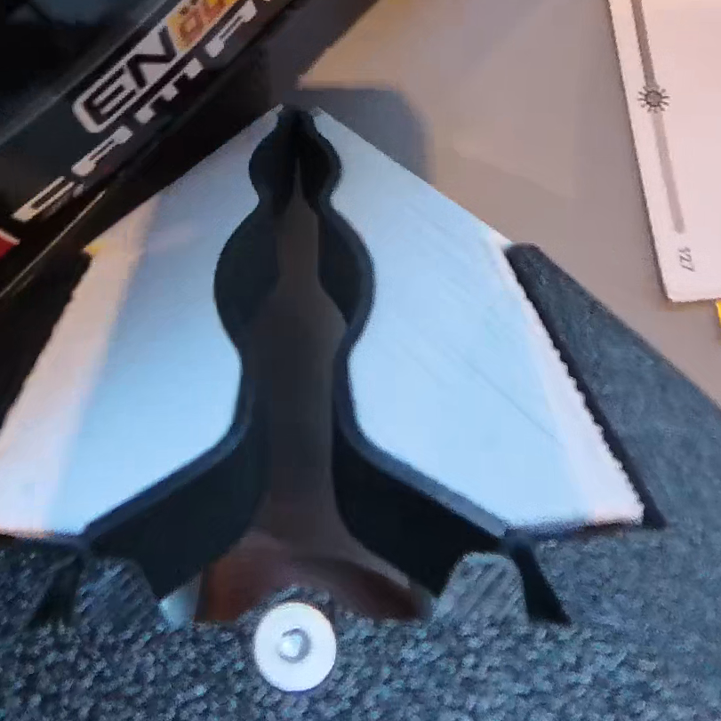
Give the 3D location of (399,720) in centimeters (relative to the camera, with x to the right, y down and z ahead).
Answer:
(0.2, 2.2, 5.6)

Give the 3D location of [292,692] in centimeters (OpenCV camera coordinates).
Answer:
(-0.6, 2.2, 5.8)

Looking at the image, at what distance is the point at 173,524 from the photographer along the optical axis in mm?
72

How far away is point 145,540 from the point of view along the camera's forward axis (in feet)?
0.228

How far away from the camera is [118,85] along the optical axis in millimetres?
66

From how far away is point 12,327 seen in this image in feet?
0.269

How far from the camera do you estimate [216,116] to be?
143mm

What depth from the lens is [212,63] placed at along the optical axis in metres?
0.075

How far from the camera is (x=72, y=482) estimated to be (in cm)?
6.9

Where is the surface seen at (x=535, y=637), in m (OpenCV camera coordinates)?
(0.012, 0.019, 0.060)

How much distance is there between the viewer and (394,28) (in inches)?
5.69

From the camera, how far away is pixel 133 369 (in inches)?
3.12
